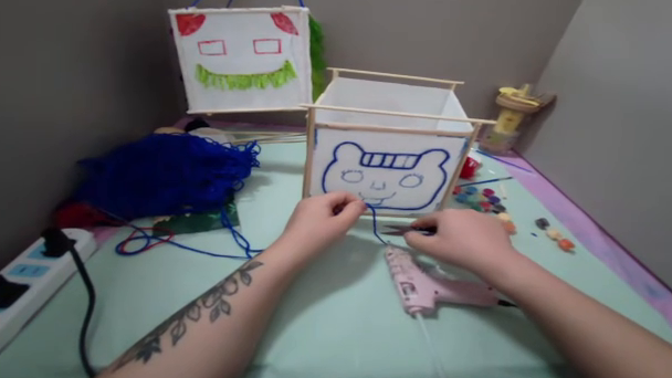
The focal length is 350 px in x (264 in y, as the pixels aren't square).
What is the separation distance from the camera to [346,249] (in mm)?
482

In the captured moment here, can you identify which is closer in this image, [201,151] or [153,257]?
[153,257]

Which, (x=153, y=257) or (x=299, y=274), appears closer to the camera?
(x=299, y=274)

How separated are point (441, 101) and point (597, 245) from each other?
1.214 ft

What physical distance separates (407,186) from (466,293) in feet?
0.572

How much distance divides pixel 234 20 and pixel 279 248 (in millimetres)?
409

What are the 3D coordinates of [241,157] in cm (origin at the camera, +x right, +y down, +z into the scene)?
(-14.6, -6.6, 54.0)

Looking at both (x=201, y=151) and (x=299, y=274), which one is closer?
(x=299, y=274)

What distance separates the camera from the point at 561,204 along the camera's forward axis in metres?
0.616

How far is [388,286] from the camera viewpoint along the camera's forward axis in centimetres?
43.3

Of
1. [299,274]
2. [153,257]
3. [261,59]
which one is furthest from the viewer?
[261,59]

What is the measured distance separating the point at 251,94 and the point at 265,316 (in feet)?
1.264

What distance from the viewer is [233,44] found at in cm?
46.6

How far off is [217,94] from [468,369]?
1.739 feet

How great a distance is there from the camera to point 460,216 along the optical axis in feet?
1.270

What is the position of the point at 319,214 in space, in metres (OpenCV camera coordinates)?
(-0.018, 0.035, 0.395)

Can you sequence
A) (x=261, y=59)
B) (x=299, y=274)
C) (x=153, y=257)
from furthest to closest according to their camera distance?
(x=261, y=59)
(x=153, y=257)
(x=299, y=274)

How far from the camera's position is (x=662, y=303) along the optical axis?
460 mm

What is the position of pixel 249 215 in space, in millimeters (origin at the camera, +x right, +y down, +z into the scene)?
(-123, 46, 518)

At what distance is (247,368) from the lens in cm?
34.0

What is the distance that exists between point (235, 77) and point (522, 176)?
23.21 inches

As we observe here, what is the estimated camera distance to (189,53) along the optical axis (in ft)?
1.539

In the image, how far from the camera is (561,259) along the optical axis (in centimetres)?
51.2
